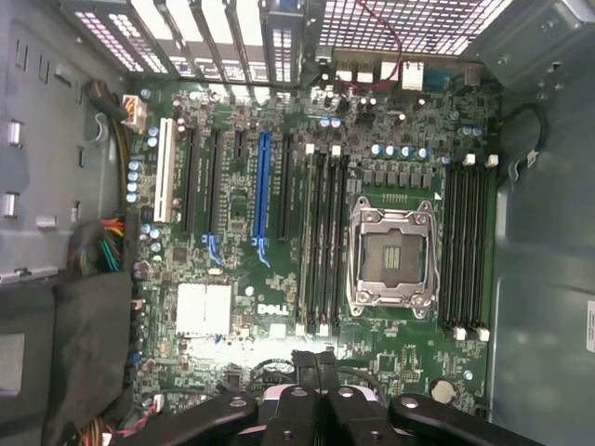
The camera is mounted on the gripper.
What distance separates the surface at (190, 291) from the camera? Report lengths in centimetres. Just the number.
30.6
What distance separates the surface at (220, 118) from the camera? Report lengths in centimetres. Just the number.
31.7
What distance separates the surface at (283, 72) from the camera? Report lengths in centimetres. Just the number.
29.2
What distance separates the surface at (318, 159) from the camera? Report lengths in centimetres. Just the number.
30.8
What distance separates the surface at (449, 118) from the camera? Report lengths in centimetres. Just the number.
32.4
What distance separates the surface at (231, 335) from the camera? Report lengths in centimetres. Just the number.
31.4
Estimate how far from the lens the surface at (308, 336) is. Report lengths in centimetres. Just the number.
31.6
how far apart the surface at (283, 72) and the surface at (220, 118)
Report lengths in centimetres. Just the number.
6.7
